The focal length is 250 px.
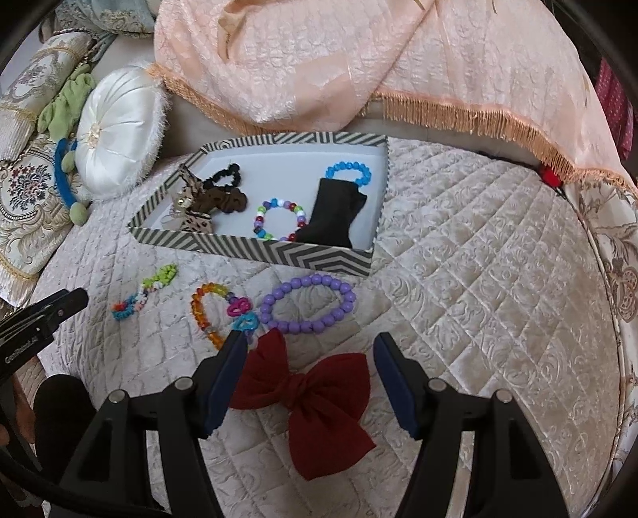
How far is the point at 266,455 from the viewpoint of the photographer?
12.9 cm

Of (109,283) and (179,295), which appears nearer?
(179,295)

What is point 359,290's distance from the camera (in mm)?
202

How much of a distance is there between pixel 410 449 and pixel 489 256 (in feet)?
0.632

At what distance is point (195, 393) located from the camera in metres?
0.070

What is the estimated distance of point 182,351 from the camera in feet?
0.618

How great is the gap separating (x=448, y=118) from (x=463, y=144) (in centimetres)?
7.1

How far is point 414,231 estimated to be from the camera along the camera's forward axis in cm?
23.1

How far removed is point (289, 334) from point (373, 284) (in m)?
0.082

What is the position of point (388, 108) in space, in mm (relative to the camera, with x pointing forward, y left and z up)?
(319, -131, 269)

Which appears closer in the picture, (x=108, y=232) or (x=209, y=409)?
(x=209, y=409)

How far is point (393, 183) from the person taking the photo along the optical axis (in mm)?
282

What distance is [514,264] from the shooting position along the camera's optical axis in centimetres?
18.5

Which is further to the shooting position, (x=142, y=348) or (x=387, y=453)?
(x=142, y=348)

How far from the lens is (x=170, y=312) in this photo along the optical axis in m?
0.216

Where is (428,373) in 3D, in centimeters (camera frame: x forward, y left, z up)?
(15.0, -8.7, -7.3)

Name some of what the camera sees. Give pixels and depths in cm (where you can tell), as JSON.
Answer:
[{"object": "green-blue flower bracelet", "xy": [146, 290]}, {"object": "striped tray", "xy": [255, 252], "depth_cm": 22.3}, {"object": "black pouch", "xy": [333, 212], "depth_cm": 21.1}, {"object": "purple bead bracelet", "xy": [309, 302]}, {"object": "red bow", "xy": [311, 392], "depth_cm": 13.6}, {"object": "orange bead bracelet", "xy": [205, 309]}]

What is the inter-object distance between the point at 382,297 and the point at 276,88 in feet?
1.288
